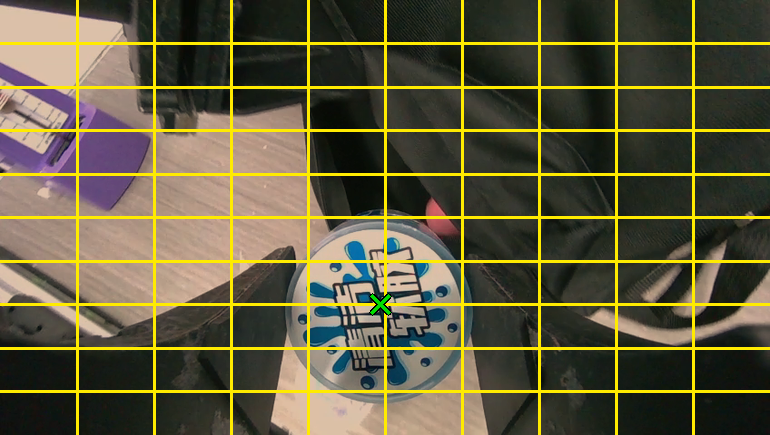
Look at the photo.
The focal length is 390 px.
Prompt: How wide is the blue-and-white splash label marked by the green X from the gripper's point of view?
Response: ~5.7 cm

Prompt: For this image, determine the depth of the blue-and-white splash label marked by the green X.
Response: ~12.7 cm

